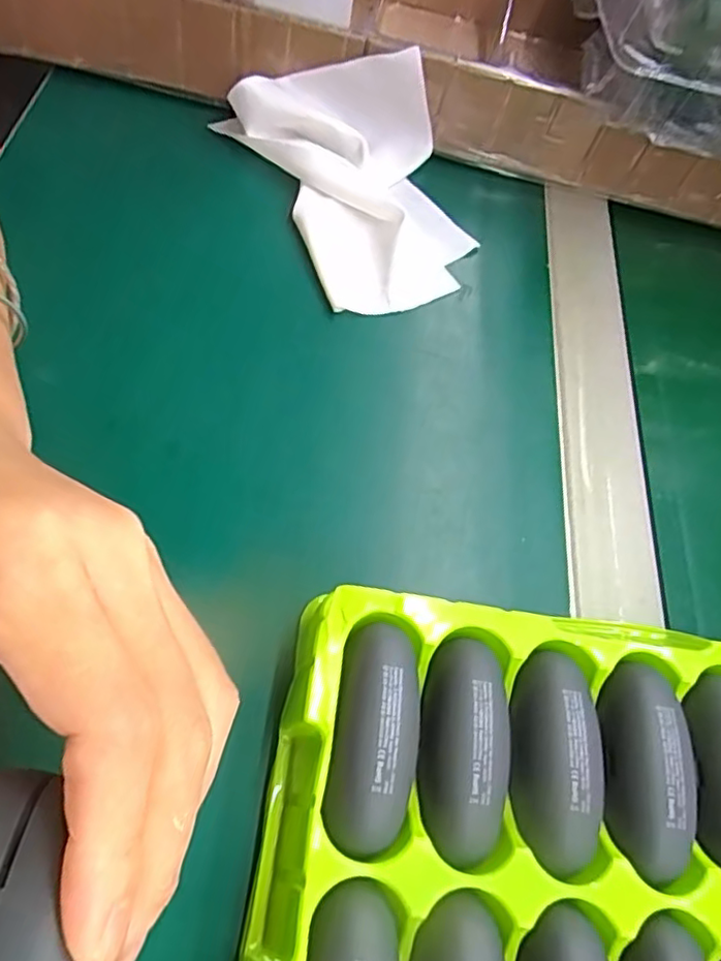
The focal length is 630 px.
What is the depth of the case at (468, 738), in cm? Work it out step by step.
Edges: (462, 637), (462, 869)
True span ≈ 7.3 cm
Span in pixels = 869 - 637 = 232 px
Depth = focal length · true span / span in pixels = 630 · 7.3 / 232 = 19.8 cm
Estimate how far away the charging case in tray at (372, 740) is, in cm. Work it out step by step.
Edges: (390, 622), (357, 859)
True span ≈ 7.5 cm
Span in pixels = √((390 - 357)² + (859 - 622)²) = 239 px
Depth = focal length · true span / span in pixels = 630 · 7.5 / 239 = 19.8 cm
